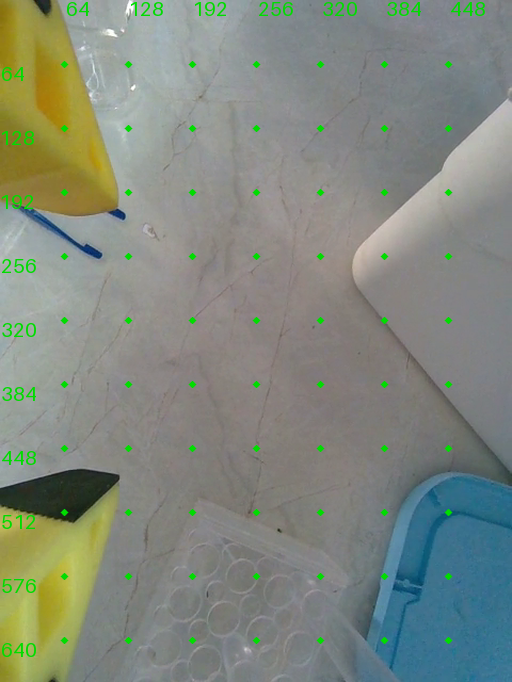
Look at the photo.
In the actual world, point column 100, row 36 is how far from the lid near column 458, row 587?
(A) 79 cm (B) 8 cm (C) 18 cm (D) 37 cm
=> D
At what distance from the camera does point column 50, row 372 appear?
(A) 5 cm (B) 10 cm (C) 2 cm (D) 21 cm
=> D
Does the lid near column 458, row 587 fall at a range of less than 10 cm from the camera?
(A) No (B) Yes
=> A
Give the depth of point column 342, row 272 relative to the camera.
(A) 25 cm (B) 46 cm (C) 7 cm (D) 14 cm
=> A
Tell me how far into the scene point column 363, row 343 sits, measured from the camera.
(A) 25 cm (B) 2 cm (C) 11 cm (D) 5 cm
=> A
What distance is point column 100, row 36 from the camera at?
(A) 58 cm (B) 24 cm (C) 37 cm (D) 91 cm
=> B
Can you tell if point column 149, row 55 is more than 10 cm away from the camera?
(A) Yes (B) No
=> A
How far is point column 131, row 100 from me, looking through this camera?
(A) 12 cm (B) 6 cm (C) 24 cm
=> C
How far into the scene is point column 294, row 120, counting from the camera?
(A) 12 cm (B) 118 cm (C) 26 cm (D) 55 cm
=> C
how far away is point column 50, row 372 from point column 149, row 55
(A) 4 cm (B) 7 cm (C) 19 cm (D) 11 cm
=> C
